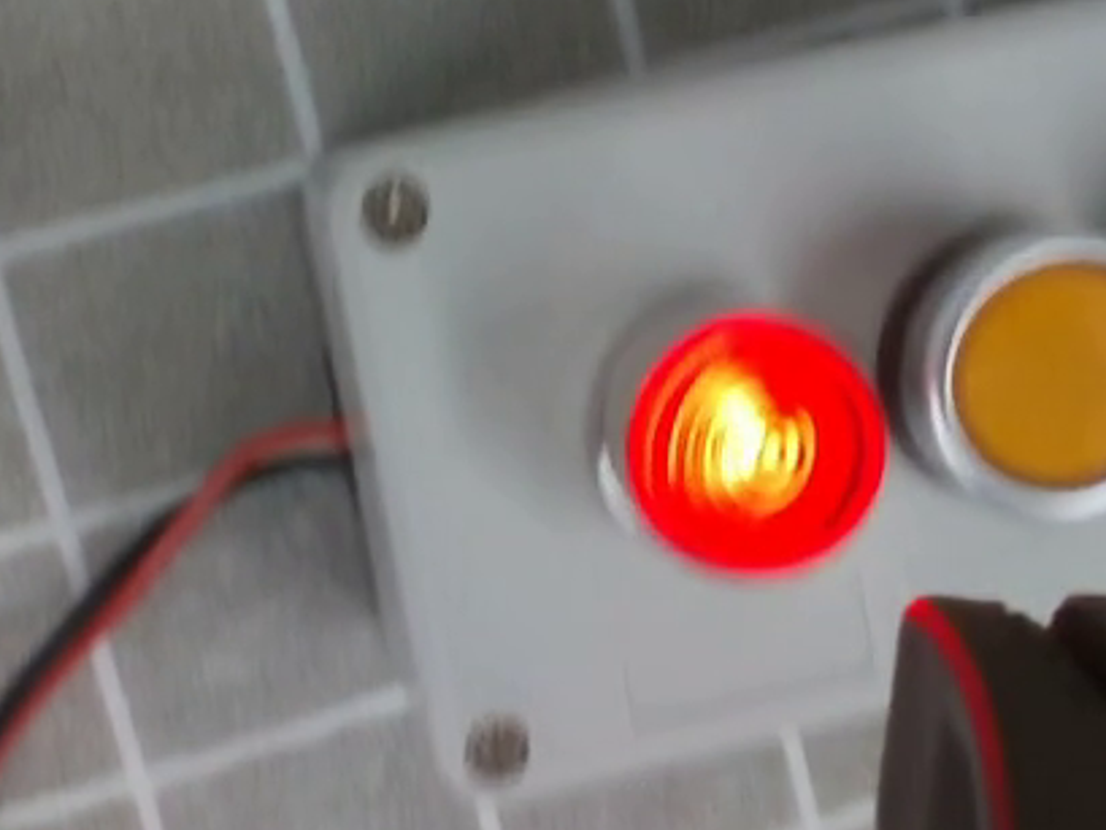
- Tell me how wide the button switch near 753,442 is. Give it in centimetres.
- about 2.5 cm
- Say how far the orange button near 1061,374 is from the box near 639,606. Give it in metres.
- about 0.049 m
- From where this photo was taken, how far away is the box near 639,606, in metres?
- about 0.175 m
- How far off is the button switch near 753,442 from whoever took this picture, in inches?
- about 6.2 in
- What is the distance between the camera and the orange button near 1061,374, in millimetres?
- about 165 mm
